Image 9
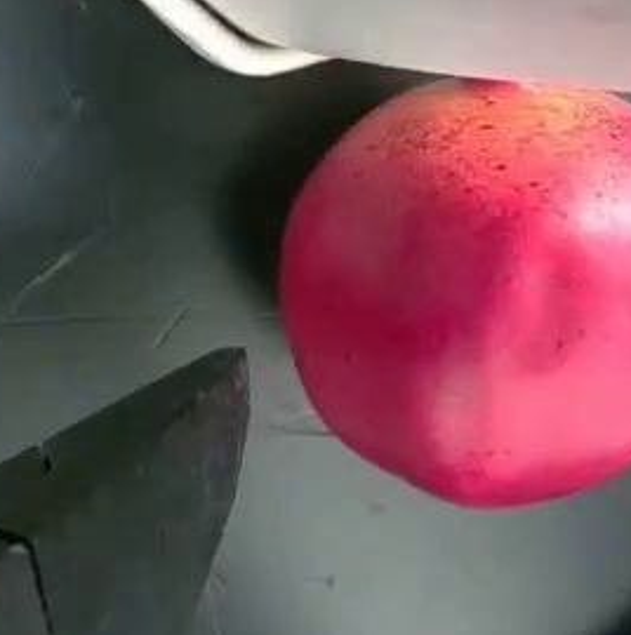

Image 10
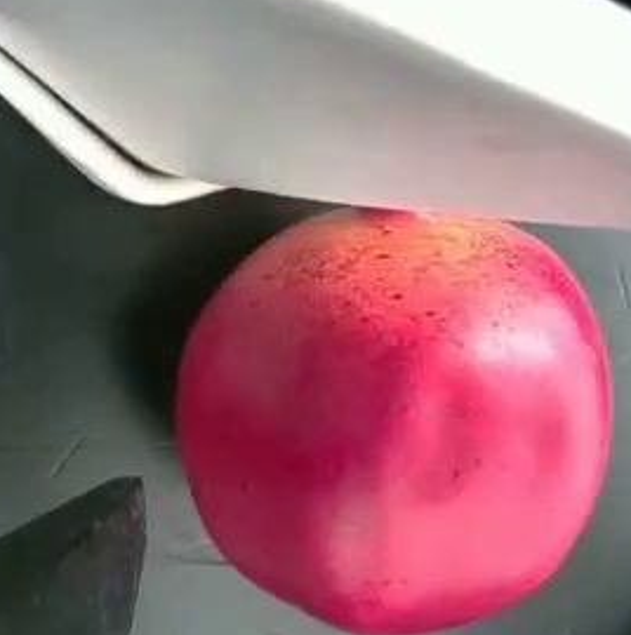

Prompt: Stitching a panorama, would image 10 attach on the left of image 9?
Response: no

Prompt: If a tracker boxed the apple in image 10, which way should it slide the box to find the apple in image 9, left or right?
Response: right

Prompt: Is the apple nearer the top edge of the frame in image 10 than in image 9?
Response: no

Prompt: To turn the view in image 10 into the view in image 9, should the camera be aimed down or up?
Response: down

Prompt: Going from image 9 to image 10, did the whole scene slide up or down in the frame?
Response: down

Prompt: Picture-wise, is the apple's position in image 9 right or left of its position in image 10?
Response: right

